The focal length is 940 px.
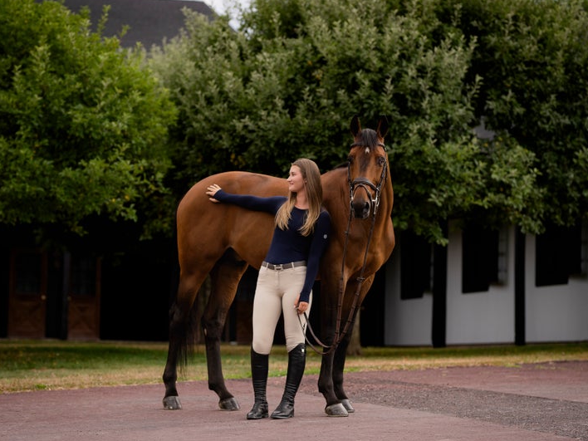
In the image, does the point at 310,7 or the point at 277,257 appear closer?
the point at 277,257

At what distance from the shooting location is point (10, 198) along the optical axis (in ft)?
48.8

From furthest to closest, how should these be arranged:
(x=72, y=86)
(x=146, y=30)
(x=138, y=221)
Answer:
(x=146, y=30)
(x=138, y=221)
(x=72, y=86)

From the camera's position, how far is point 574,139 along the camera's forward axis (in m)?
18.2

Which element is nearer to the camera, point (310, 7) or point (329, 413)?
point (329, 413)

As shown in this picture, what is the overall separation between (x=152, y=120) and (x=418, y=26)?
5270 millimetres

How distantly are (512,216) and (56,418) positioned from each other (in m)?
11.6

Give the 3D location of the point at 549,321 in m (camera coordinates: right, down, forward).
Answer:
(5.91, 2.35, 21.79)

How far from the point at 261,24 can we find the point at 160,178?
3.88m

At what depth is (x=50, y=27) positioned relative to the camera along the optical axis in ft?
52.4

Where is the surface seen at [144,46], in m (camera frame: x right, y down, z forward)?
(-5.40, -6.29, 34.00)

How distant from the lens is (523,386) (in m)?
10.5

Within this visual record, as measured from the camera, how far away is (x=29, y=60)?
1546 cm

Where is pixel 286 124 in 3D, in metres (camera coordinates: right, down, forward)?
(-0.12, -1.69, 16.50)

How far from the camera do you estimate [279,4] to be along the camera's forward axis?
63.9 ft

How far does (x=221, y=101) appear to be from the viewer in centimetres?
1795

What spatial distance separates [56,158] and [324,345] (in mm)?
9418

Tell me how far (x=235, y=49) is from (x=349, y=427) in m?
12.9

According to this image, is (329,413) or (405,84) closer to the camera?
(329,413)

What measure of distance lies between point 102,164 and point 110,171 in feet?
0.53

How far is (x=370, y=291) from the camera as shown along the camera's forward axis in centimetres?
2633

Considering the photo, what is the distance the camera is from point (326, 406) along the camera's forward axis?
764cm

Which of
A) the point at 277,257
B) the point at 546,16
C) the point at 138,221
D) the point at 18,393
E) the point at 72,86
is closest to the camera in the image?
the point at 277,257
